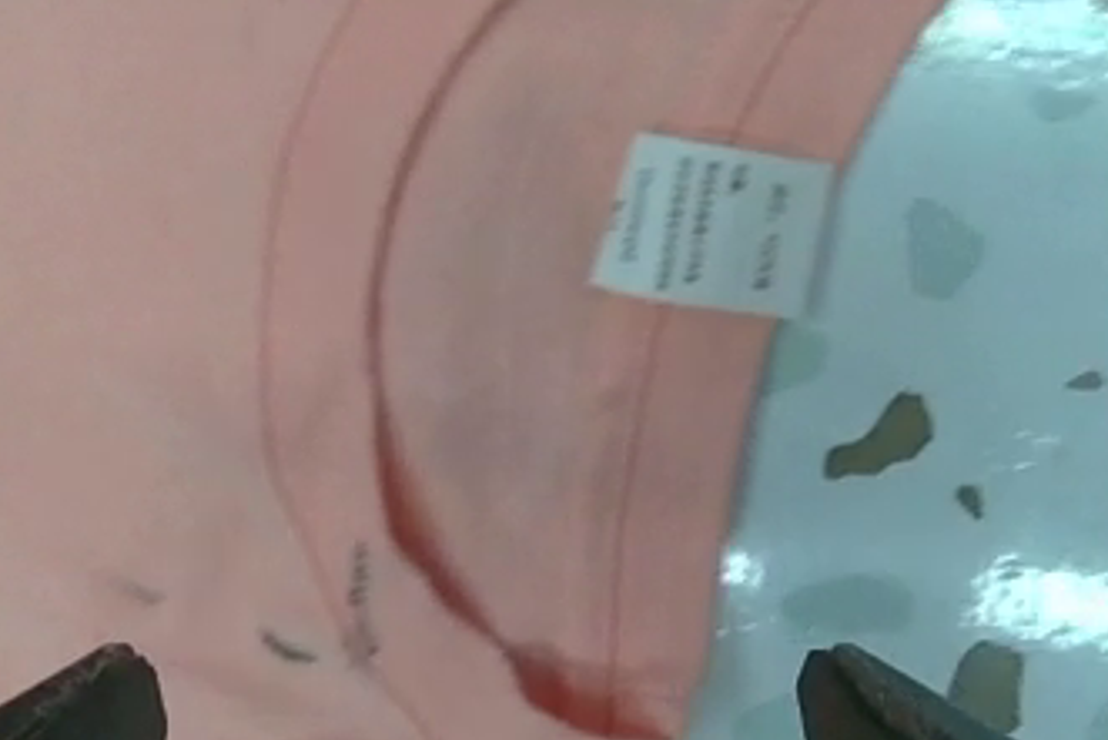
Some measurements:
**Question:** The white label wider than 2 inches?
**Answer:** Nope.

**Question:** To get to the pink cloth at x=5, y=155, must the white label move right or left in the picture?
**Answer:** left

